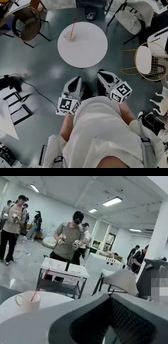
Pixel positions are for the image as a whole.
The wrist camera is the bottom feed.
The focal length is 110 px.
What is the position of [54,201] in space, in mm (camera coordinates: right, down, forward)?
(-1706, -3074, 5365)

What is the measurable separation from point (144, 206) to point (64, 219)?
424.9 centimetres

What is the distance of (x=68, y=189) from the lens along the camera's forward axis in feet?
13.131

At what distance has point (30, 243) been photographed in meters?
5.121

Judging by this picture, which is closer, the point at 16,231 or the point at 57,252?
the point at 57,252

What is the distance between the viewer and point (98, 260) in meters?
4.458

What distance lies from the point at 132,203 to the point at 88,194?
1890mm

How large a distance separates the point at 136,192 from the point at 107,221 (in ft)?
9.249

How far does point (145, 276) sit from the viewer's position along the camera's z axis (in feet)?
4.440

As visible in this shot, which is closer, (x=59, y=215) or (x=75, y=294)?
(x=75, y=294)

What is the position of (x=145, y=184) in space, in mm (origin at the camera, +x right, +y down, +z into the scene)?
(1372, -1746, 1808)

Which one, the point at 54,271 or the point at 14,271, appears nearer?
the point at 54,271

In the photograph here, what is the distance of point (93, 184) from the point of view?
9.459 ft

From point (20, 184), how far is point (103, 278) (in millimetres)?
6448

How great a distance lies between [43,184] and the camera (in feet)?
14.204

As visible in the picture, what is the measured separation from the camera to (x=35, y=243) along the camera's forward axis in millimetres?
5364

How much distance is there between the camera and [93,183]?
2.784 meters
